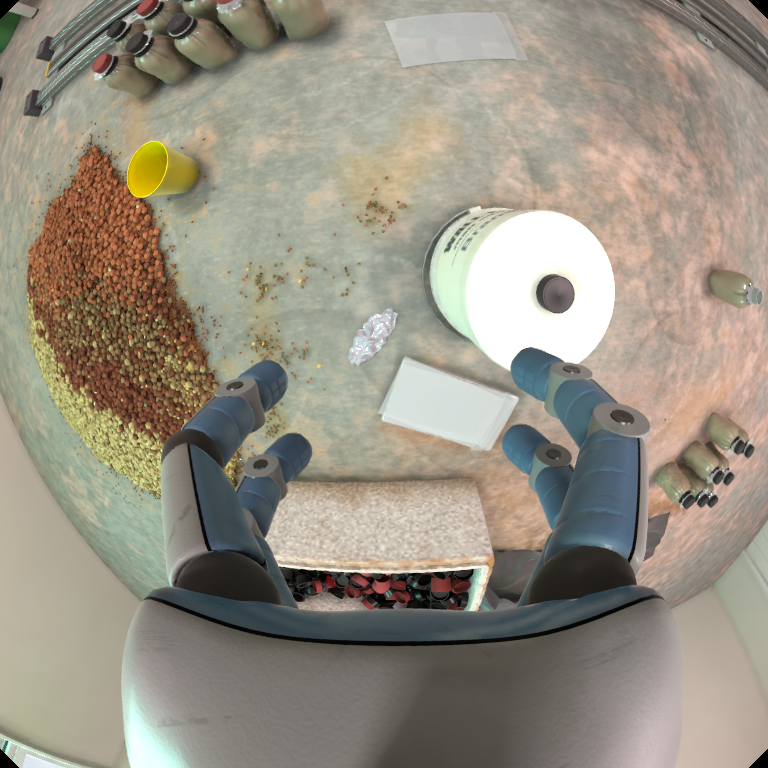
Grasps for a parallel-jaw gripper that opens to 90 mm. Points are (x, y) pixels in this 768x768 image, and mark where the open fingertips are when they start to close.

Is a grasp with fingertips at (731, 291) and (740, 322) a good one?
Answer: No

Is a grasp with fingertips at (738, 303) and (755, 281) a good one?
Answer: Yes

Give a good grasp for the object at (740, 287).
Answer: [[745, 273], [750, 308]]

